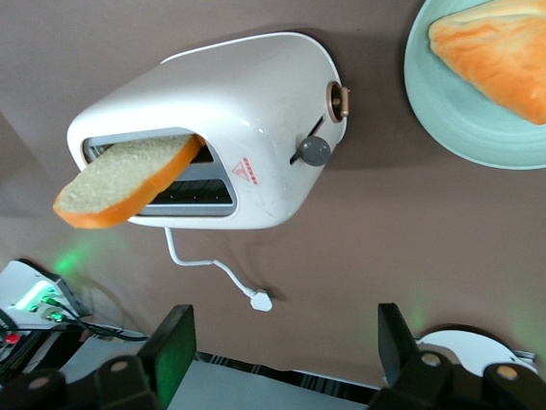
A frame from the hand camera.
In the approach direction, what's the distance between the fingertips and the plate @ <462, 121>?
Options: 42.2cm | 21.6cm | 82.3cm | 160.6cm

21.6cm

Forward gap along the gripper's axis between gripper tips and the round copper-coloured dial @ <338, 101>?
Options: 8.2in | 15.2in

8.2in

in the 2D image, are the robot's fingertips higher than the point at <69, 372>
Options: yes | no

yes

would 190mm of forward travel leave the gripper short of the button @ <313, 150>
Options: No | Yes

No

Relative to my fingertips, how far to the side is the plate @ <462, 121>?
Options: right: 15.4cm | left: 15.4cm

right: 15.4cm

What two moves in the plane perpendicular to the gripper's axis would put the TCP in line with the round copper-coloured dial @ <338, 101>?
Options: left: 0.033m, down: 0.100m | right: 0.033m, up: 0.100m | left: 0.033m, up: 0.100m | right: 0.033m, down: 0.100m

right: 0.033m, up: 0.100m

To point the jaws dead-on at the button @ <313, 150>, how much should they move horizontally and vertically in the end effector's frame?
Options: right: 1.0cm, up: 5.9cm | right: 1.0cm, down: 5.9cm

right: 1.0cm, up: 5.9cm

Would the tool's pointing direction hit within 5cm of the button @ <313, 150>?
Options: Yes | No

No

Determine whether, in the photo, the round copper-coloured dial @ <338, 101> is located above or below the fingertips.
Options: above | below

above

